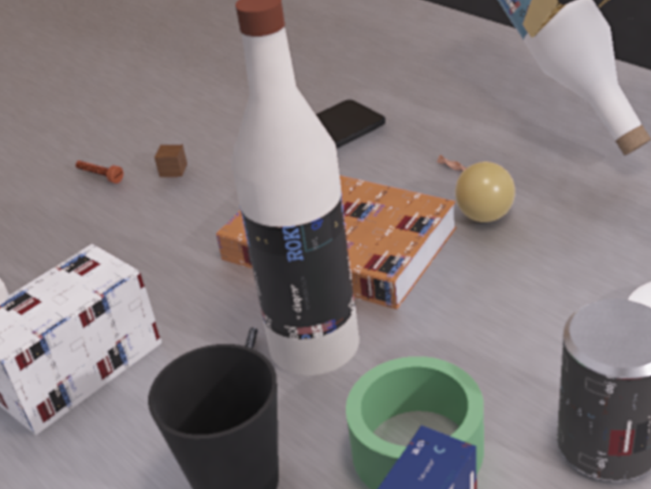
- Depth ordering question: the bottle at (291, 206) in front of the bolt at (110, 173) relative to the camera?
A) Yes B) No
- A)
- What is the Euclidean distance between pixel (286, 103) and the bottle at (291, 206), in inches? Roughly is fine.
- 3 inches.
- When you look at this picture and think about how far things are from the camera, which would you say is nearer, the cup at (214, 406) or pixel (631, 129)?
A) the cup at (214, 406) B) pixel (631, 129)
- A)
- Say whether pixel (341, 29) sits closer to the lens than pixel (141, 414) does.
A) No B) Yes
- A)
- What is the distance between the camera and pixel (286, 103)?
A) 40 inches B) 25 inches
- B)
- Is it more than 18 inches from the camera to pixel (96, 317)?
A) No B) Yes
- B)
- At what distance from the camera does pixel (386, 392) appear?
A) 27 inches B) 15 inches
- A)
